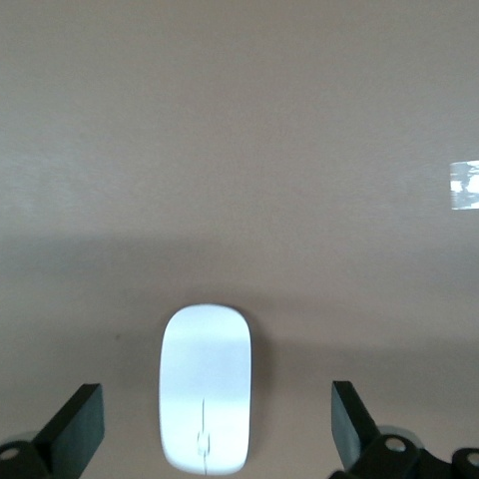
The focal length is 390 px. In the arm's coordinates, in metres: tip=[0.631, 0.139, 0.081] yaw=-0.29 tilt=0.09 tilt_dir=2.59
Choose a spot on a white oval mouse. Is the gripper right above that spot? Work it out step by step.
White oval mouse: pixel (206, 351)
Where the gripper would land: (238, 335)
Offset right in the image ≈ -0.021 m
Offset up in the image ≈ -0.010 m
Image right, in the arm's axes = (cos(yaw), sin(yaw)) = (cos(-0.29), sin(-0.29)) = (0.958, -0.286)
Image up, in the arm's axes = (-sin(yaw), cos(yaw)) = (0.286, 0.958)
Move = offset right * image right + offset up * image up = -0.021 * (0.958, -0.286) + (-0.010) * (0.286, 0.958) = (-0.023, -0.004) m
New position = tip + move = (0.631, 0.139) + (-0.023, -0.004) = (0.608, 0.135) m
Distance to move = sqrt((-0.023)^2 + (-0.004)^2) = 0.023 m
Lined up (within 0.02 m)? 0.023 >= 0.02, so no
